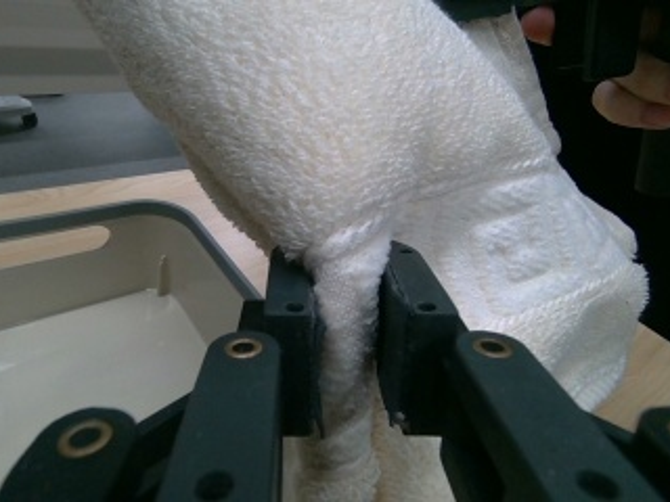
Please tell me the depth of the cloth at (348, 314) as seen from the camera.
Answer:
Approx. 8.7 cm.
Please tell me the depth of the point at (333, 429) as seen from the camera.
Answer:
Approx. 8.8 cm.
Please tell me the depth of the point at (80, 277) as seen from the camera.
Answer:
Approx. 32.8 cm.
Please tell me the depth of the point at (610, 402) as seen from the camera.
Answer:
Approx. 41.8 cm.
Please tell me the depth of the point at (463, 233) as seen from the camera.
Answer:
Approx. 11.9 cm.
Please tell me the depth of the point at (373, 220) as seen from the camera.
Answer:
Approx. 9.0 cm.
